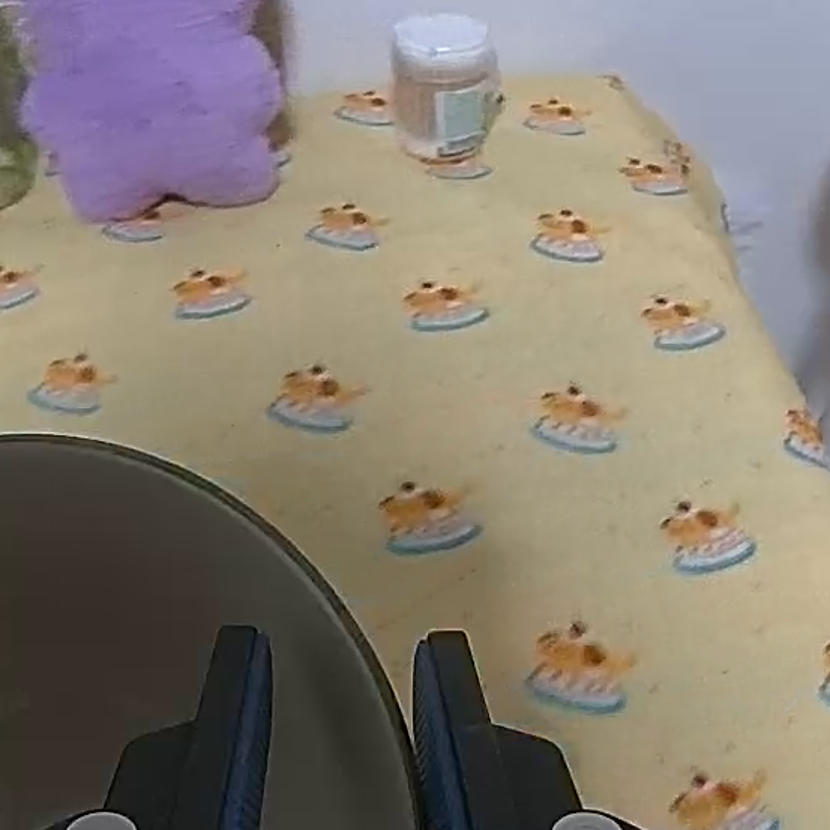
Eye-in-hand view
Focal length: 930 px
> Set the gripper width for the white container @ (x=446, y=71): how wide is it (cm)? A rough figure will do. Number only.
6
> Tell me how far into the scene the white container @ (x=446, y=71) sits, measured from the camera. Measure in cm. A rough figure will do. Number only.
47
